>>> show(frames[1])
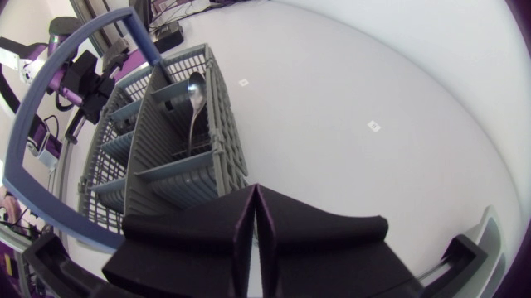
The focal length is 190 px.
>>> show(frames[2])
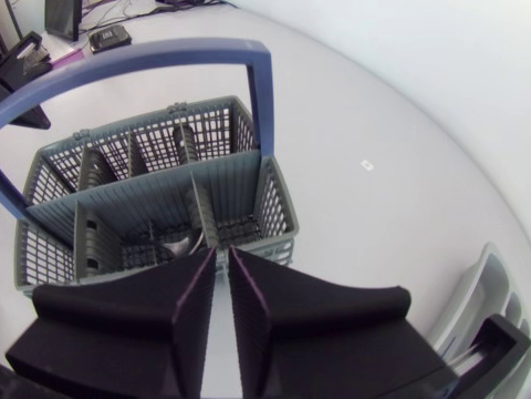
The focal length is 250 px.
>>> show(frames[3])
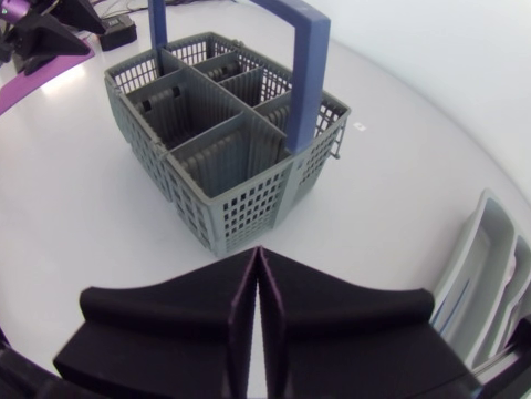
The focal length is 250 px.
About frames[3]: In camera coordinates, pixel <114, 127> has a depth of 32.3 cm.
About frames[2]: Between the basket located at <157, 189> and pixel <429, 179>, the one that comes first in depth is the basket located at <157, 189>.
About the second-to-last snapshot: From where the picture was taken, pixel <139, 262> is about 22.7 cm away.
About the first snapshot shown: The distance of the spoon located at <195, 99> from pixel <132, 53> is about 70.7 cm.
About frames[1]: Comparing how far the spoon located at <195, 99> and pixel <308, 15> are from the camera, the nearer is the spoon located at <195, 99>.
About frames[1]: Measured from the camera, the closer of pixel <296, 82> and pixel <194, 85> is pixel <194, 85>.
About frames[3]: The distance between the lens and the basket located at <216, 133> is 19.0 cm.
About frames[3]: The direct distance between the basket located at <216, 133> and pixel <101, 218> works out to 17.8 cm.
